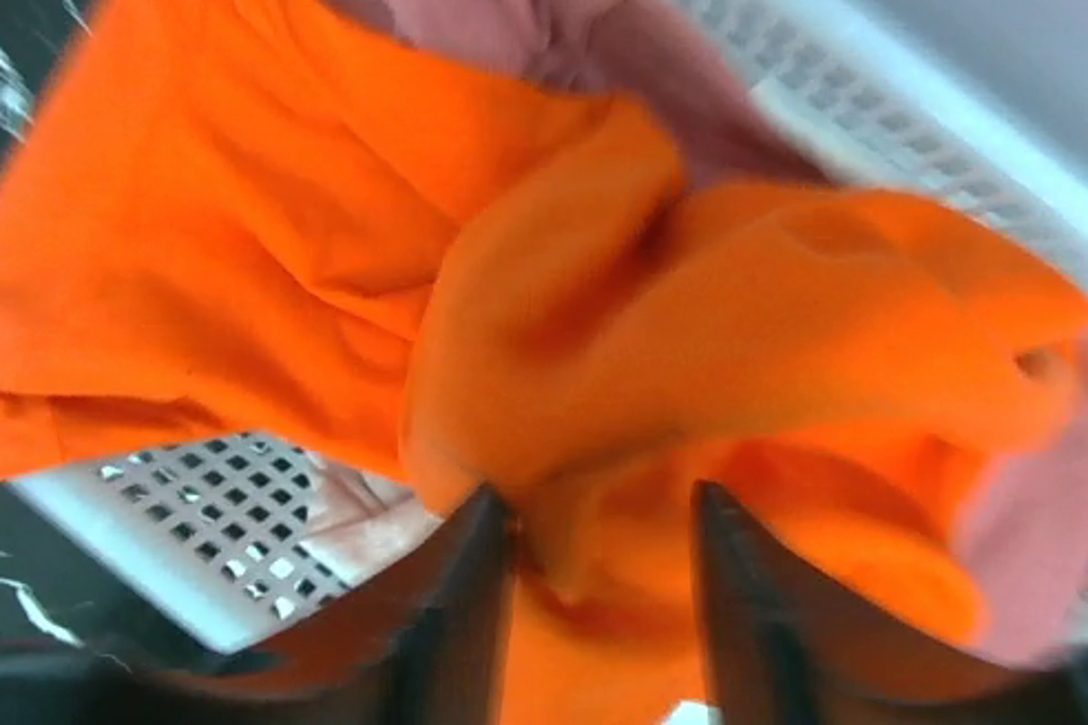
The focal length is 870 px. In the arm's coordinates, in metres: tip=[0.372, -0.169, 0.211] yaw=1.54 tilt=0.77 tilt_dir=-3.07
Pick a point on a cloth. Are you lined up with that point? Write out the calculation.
Cloth: at (299, 182)
Going straight down, the gripper lands at: (604, 494)
Gap right in the image ~ -0.103 m
Gap up in the image ~ 0.071 m
Image right, in the arm's axes = (cos(yaw), sin(yaw)) = (cos(1.54), sin(1.54)) = (0.031, 1.000)
Image up, in the arm's axes = (-sin(yaw), cos(yaw)) = (-1.000, 0.031)
Move = gap right * image right + gap up * image up = -0.103 * (0.031, 1.000) + 0.071 * (-1.000, 0.031) = (-0.074, -0.101) m
Goal = tip + move = (0.372, -0.169) + (-0.074, -0.101) = (0.298, -0.270) m
Distance to move = sqrt((-0.074)**2 + (-0.101)**2) = 0.125 m
Lined up (within 0.02 m)? 0.125 >= 0.02, so no
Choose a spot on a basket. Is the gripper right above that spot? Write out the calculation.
Basket: at (195, 522)
Going straight down, the gripper lands at: (604, 494)
Gap right in the image ~ -0.148 m
Gap up in the image ~ -0.037 m
Image right, in the arm's axes = (cos(yaw), sin(yaw)) = (cos(1.54), sin(1.54)) = (0.031, 1.000)
Image up, in the arm's axes = (-sin(yaw), cos(yaw)) = (-1.000, 0.031)
Move = gap right * image right + gap up * image up = -0.148 * (0.031, 1.000) + (-0.037) * (-1.000, 0.031) = (0.032, -0.149) m
Goal = tip + move = (0.372, -0.169) + (0.032, -0.149) = (0.404, -0.318) m
Distance to move = sqrt(0.032**2 + (-0.149)**2) = 0.152 m
Lined up (within 0.02 m)? 0.152 >= 0.02, so no
